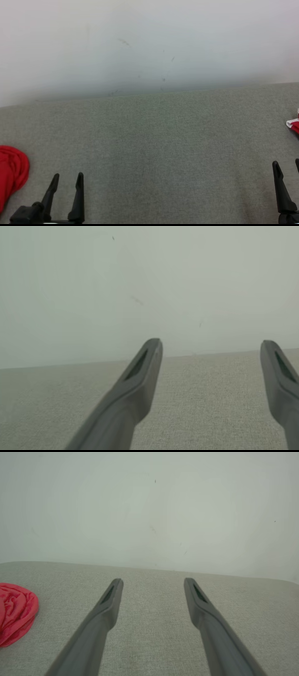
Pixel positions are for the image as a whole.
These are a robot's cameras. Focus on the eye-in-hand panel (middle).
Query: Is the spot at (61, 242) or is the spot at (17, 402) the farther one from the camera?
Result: the spot at (61, 242)
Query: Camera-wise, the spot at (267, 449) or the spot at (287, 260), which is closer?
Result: the spot at (267, 449)
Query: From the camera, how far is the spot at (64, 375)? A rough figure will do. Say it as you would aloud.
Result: fifty-three centimetres
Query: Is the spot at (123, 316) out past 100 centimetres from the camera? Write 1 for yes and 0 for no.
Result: 0
